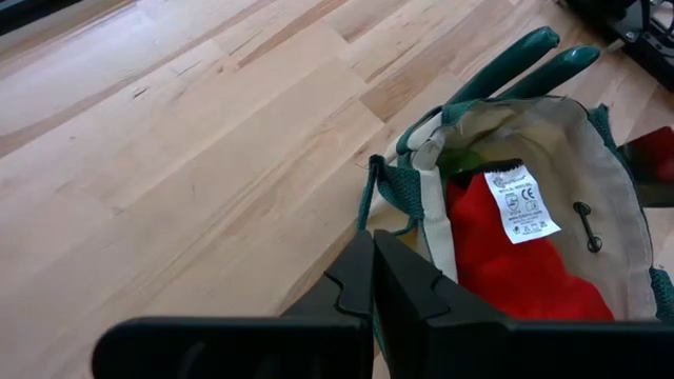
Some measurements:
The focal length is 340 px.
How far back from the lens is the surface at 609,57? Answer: 18.7 inches
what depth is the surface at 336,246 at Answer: 11.6 inches
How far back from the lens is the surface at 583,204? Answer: 8.2 inches
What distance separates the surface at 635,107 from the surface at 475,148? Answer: 15.8 inches
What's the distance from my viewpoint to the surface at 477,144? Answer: 8.5 inches
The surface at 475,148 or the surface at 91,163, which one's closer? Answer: the surface at 475,148
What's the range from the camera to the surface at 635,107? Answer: 17.9 inches
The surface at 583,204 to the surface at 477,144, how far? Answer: 2.9 inches
